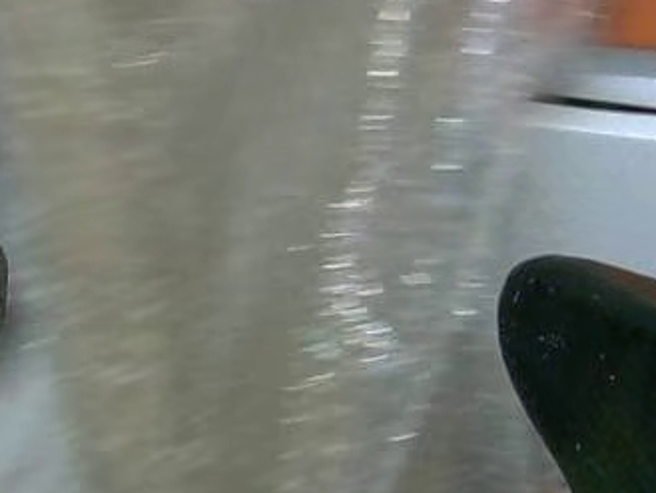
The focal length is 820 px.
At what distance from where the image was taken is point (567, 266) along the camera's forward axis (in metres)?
0.098

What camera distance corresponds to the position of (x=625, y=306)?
84 mm

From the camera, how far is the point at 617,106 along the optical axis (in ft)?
1.284

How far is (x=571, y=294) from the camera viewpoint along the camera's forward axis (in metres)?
0.093

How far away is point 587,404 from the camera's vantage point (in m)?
0.090

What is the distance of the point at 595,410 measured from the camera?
0.291ft

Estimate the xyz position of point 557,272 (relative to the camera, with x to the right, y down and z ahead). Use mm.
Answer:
(26, 3, 98)

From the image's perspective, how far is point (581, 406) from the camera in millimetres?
91

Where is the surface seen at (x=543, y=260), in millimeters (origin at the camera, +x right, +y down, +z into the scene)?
(26, 2, 102)

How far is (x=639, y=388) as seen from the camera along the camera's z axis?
0.265ft

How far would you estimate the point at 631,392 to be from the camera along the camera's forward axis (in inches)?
3.23
